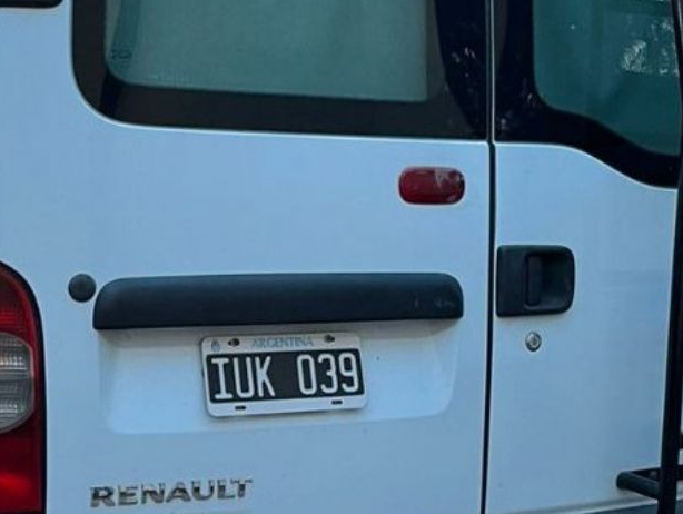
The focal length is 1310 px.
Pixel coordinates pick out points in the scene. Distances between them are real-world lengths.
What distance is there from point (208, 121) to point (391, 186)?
403mm

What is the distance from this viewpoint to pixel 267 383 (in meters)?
2.53

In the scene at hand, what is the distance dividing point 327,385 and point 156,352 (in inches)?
14.4

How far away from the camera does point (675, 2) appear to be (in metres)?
2.81

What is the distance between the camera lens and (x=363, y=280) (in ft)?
8.52

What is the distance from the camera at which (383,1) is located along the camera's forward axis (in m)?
2.70

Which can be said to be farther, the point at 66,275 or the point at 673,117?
the point at 673,117

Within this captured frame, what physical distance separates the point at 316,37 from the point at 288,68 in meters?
0.10

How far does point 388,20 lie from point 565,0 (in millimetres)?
435

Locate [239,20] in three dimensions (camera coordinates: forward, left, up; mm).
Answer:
(2547, 199, 462)

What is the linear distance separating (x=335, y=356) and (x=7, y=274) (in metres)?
0.69

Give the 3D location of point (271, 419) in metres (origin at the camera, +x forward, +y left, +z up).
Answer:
(2.53, 0.13, -0.31)

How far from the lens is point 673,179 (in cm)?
299

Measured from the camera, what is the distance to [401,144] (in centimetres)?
265

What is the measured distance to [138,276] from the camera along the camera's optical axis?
7.82ft

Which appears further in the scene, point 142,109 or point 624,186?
point 624,186

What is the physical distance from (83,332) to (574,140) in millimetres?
1151

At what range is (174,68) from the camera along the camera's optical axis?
2.46 metres

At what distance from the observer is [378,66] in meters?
2.68

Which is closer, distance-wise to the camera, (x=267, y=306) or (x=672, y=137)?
(x=267, y=306)

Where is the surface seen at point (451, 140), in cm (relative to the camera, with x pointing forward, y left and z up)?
(271, -22, 24)
